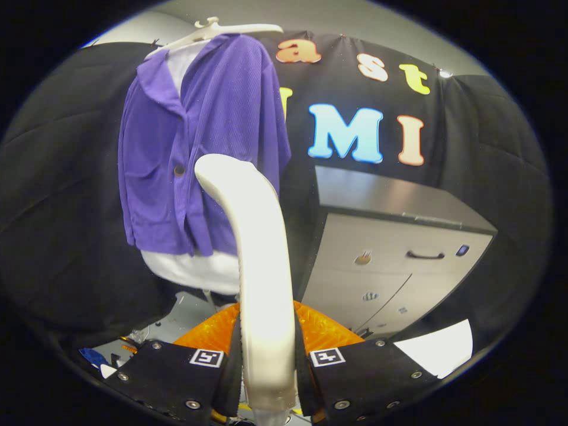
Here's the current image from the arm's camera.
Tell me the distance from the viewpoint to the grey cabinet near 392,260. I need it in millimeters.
362 mm
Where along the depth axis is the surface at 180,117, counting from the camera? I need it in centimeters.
28 cm
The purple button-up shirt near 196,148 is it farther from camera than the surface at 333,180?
No
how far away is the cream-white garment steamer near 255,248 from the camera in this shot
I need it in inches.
5 in
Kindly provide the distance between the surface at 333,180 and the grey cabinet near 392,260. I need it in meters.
0.27 m
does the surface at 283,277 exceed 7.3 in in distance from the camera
No
